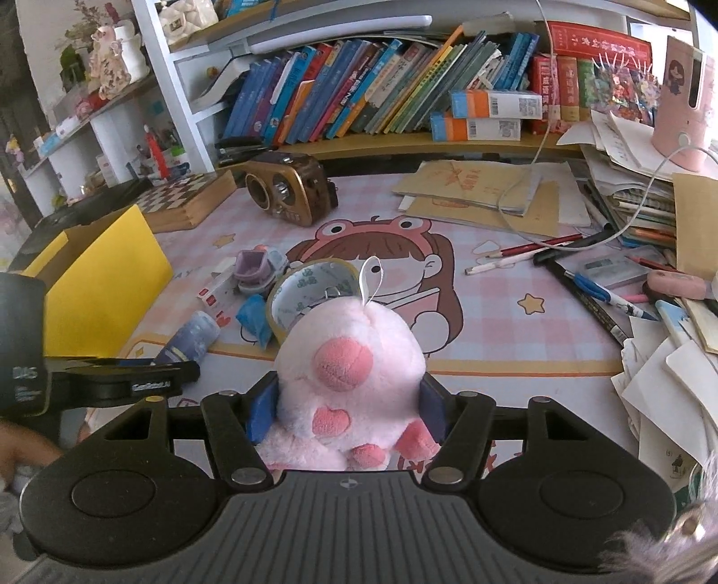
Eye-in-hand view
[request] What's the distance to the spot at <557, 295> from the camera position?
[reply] 260 mm.
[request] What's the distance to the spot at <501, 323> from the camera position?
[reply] 256 mm.
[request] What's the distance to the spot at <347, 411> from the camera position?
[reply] 113 mm.
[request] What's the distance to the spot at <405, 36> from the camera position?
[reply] 416 mm.
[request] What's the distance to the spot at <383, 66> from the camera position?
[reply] 462 mm.
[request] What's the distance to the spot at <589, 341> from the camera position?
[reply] 219 mm.
